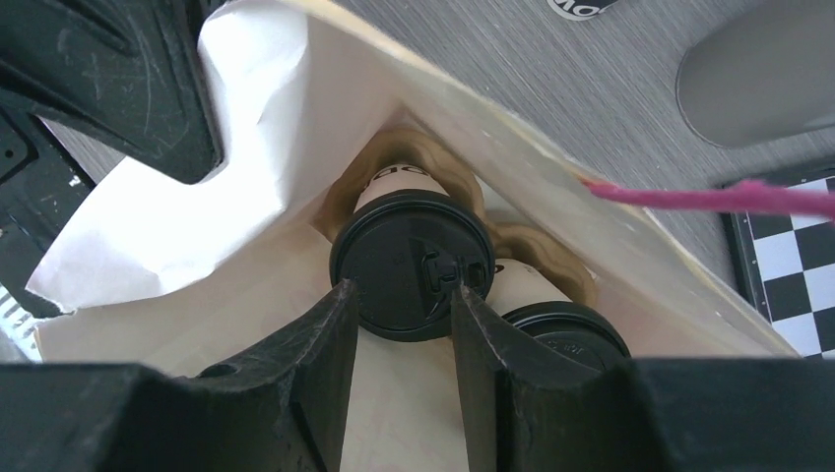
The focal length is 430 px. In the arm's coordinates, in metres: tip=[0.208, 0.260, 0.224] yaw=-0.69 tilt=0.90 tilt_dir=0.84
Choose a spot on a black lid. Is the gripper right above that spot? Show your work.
Black lid: pixel (413, 248)
Where the gripper would land: (400, 283)
Error right in the picture ≈ 0.006 m
Error up in the picture ≈ 0.015 m
Picture right, in the arm's axes = (cos(yaw), sin(yaw)) = (cos(-0.69), sin(-0.69)) = (0.771, -0.637)
Picture up, in the arm's axes = (-sin(yaw), cos(yaw)) = (0.637, 0.771)
Move = error right × picture right + error up × picture up = 0.006 × (0.771, -0.637) + 0.015 × (0.637, 0.771) = (0.014, 0.008) m
New position = tip + move = (0.208, 0.260) + (0.014, 0.008) = (0.222, 0.268) m
Length of the move = √(0.014² + 0.008²) = 0.016 m
Lined up (within 0.02 m)? 0.016 < 0.02, so yes
